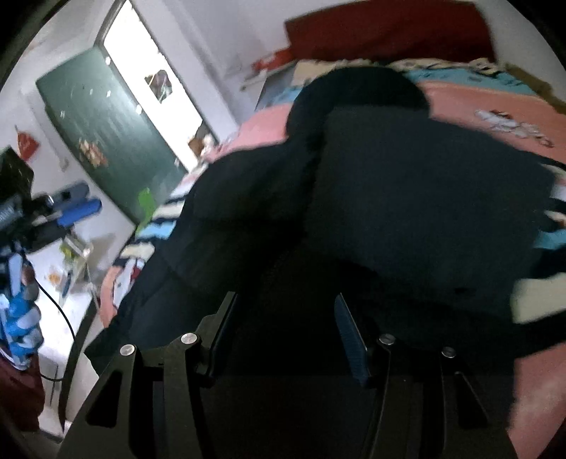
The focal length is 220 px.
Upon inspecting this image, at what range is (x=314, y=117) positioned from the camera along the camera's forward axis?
1.343ft

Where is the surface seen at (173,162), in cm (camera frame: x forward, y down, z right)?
(189.2, -79.8, -116.2)

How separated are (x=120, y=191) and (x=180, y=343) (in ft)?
6.649

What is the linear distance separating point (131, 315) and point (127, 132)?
196.8 centimetres

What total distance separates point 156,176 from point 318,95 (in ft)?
6.203

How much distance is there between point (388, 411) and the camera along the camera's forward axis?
0.041m

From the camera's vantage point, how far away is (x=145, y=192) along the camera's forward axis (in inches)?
52.93

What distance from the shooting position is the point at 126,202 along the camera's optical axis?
1520mm

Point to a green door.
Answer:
[106, 134]

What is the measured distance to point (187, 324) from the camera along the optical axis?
196 mm

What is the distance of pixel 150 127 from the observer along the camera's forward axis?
1581 millimetres

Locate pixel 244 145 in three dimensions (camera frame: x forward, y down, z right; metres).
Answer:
(0.675, -0.323, -0.146)

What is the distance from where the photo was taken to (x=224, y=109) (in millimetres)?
1213

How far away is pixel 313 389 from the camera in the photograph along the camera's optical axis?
0.401 feet

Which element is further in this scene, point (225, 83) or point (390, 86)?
point (225, 83)

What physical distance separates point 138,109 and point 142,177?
703 millimetres

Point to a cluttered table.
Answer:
(67, 261)

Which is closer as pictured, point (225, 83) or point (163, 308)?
point (163, 308)

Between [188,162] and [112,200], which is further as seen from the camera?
[188,162]
